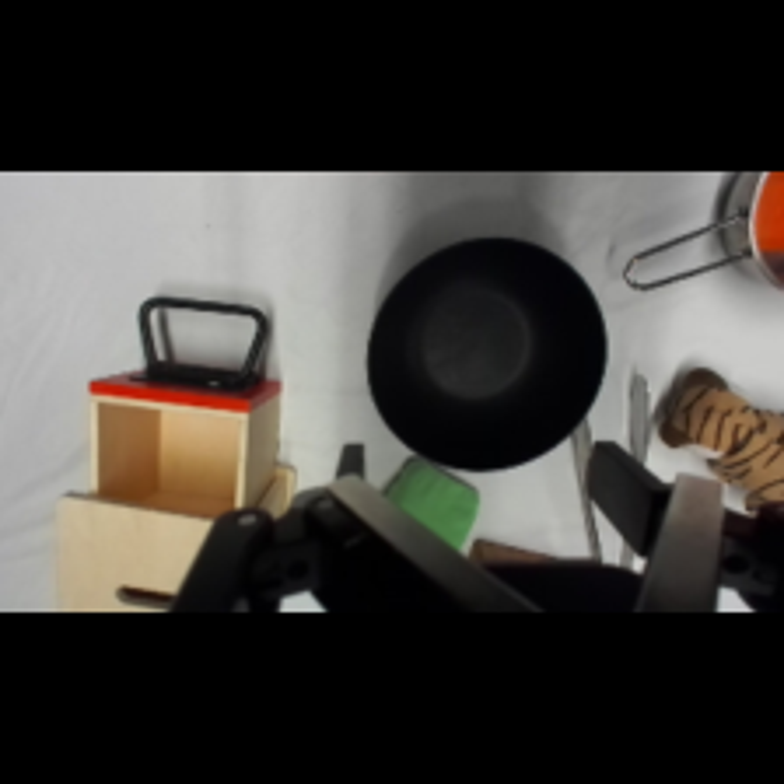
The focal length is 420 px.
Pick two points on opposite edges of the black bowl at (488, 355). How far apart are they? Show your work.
Physical size: about 18.0 cm
Edge pixels: (403, 441), (571, 273)
Apparent size = sqrt((571 - 403)^2 + (441 - 273)^2) = 238 px
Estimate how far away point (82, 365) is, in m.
0.394
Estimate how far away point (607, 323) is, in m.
0.371
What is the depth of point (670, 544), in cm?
8.3
